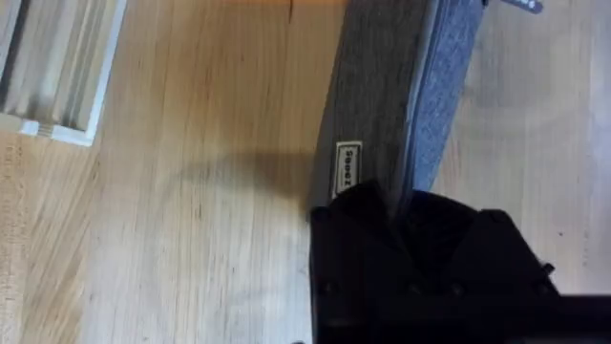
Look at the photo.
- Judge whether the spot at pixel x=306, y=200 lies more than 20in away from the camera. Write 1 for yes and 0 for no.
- 0
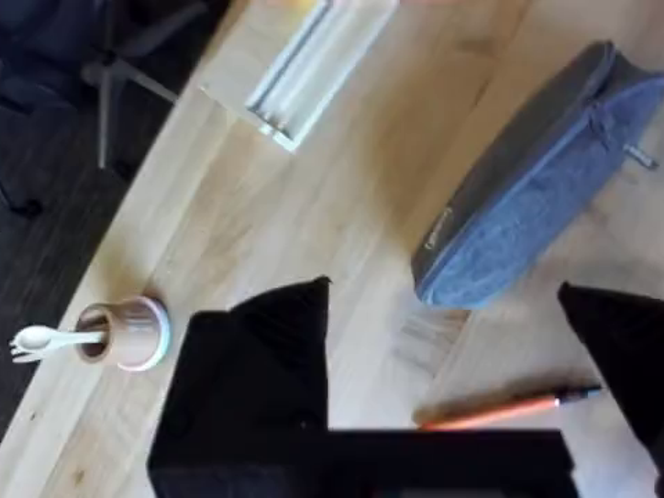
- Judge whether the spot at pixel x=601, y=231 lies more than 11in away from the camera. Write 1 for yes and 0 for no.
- 1
